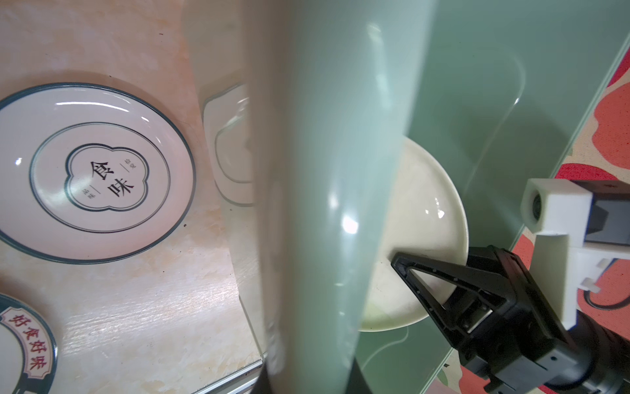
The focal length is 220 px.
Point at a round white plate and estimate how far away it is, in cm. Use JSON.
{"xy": [97, 166], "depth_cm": 24.4}
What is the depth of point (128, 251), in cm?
26.8
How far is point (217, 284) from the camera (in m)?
0.348
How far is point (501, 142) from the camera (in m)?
0.199
